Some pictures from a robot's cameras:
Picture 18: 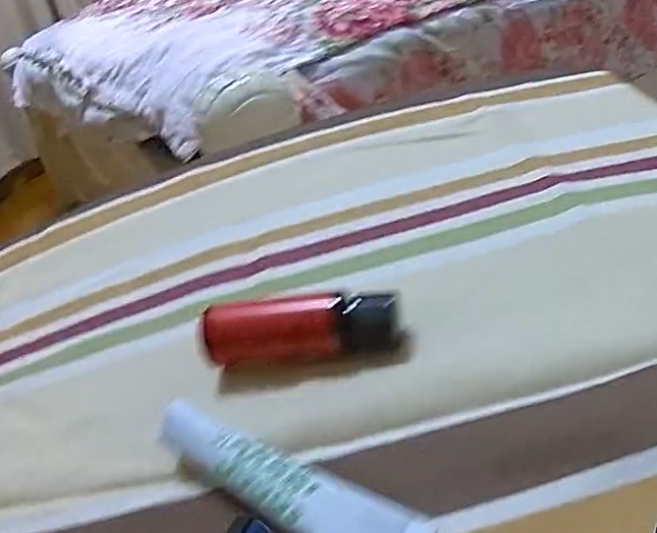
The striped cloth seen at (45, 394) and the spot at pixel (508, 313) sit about 20.0 cm from each other.
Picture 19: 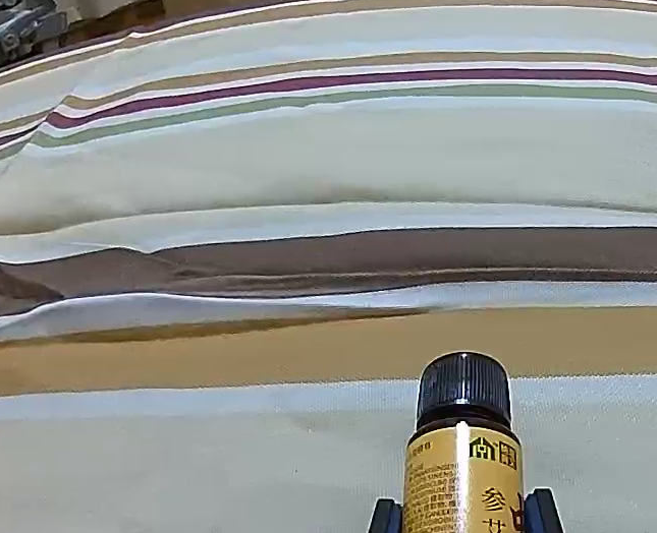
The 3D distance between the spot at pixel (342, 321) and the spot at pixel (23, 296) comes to 11.5 cm.
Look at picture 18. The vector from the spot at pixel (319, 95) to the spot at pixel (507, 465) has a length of 46.2 cm.
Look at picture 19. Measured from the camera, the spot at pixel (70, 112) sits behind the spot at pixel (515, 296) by 14.8 cm.
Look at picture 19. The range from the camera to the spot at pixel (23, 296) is 19.9 cm.
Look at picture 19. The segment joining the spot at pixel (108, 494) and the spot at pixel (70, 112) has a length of 23.9 cm.
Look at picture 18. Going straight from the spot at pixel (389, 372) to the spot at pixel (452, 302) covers 3.9 cm.
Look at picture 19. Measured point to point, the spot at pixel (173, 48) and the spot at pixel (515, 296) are 28.0 cm apart.
